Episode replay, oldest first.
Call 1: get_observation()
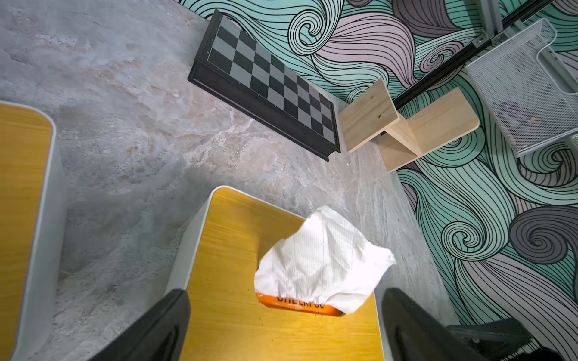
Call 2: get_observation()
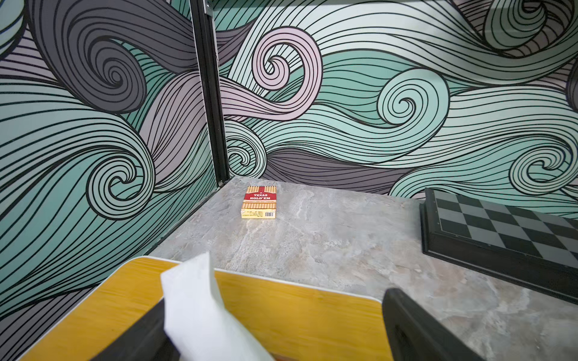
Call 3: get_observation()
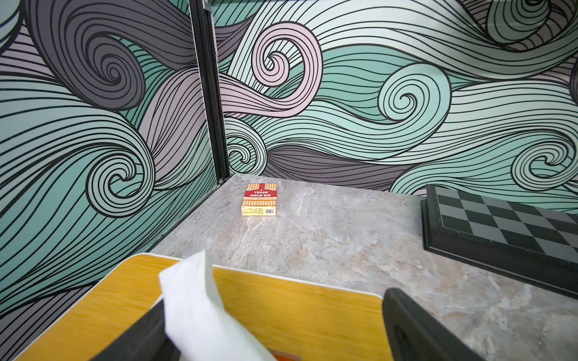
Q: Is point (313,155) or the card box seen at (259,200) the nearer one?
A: the card box seen at (259,200)
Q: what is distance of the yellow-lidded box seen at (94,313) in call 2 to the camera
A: approx. 12.8 centimetres
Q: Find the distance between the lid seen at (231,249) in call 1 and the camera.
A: approx. 15.6 centimetres
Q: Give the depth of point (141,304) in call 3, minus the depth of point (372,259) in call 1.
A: -2.8 centimetres
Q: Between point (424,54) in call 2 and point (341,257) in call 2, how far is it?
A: approx. 38.7 centimetres
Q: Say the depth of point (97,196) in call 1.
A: approx. 19.3 centimetres
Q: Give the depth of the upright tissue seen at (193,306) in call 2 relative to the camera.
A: approx. 6.9 centimetres
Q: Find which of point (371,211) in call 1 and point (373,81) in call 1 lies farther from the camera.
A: point (373,81) in call 1
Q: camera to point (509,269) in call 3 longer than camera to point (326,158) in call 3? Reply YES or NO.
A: NO
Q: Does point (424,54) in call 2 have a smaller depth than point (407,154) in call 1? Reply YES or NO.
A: YES
